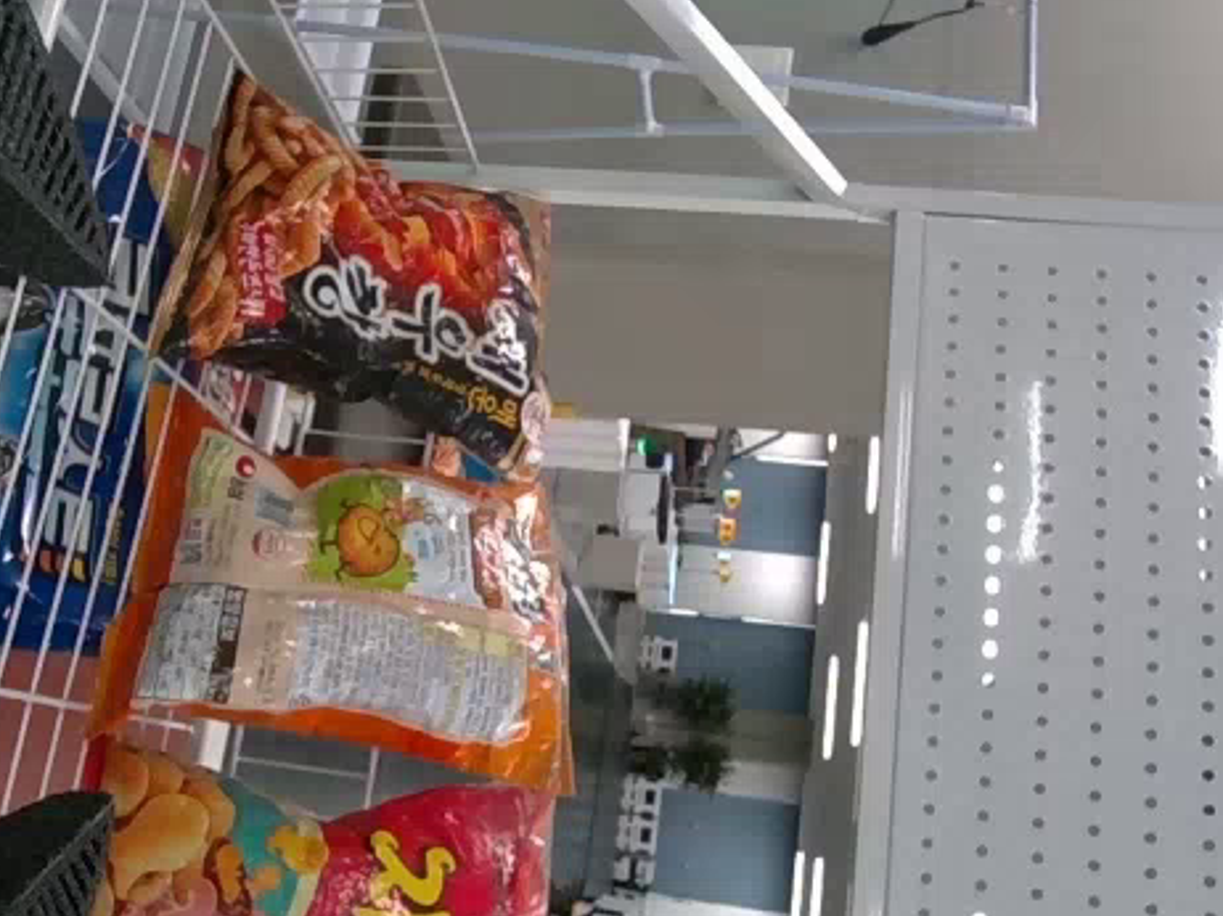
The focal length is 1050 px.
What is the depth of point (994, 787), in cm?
47.0
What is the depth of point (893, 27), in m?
1.787
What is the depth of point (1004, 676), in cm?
48.2
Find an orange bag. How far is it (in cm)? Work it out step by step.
Position in the image: (369, 604)
Endpoints: (138, 563), (563, 618)
Size in the image = √((563 − 138)² + (618 − 563)²) = 429 px
Real size ≈ 21.0 cm
Distance from the camera = focal length × real size ÷ size in the image = 1050 × 21.0 ÷ 429 = 51.4 cm
